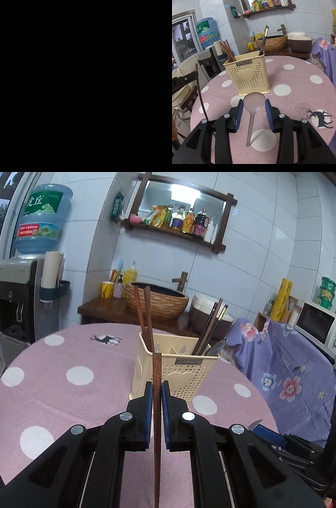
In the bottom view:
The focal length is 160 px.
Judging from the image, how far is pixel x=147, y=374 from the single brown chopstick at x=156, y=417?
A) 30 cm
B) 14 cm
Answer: B) 14 cm
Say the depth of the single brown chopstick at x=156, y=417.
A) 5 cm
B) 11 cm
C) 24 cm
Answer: B) 11 cm
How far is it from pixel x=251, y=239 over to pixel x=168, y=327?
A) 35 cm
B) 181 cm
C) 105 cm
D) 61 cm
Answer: C) 105 cm
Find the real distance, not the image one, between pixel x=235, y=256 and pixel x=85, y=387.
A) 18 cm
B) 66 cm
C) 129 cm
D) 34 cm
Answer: C) 129 cm
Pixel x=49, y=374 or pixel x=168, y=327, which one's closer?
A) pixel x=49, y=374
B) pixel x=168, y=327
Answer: A) pixel x=49, y=374
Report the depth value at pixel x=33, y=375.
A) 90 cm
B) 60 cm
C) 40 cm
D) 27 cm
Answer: D) 27 cm
